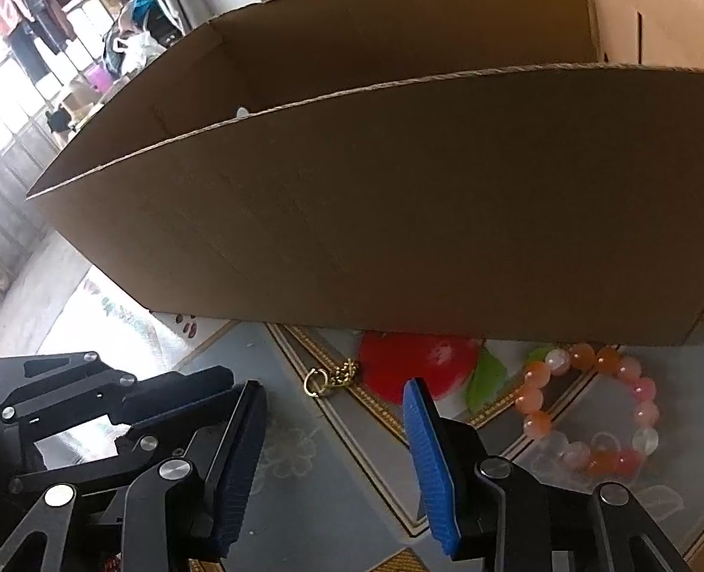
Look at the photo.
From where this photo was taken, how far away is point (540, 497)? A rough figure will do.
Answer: About 0.07 meters.
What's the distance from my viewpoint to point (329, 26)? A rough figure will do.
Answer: About 0.26 meters.
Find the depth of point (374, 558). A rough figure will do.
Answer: Depth: 0.12 meters.
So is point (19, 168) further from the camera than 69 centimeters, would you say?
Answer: Yes.
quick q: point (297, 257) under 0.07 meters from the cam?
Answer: No.
